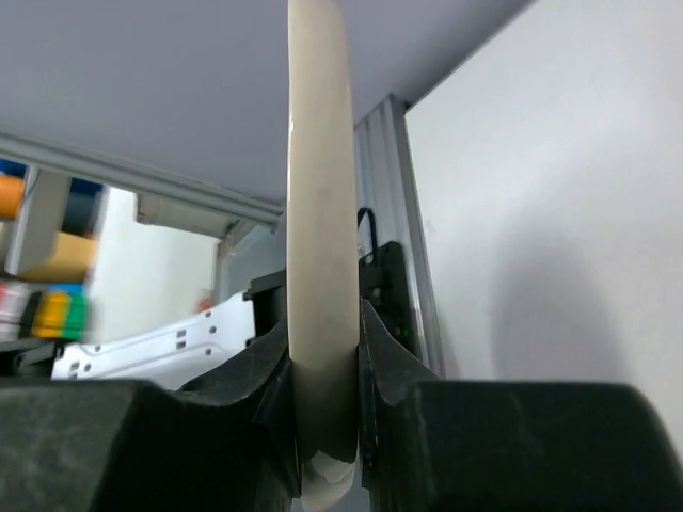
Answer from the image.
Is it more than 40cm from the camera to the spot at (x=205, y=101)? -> Yes
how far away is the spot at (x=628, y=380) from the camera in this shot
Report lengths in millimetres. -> 260mm
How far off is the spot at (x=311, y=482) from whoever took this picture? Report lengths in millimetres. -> 101mm
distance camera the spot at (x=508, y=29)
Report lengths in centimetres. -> 39.9cm
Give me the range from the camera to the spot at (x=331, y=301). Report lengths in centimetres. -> 9.8cm
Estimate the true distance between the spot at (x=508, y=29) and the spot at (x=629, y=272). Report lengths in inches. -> 10.3in
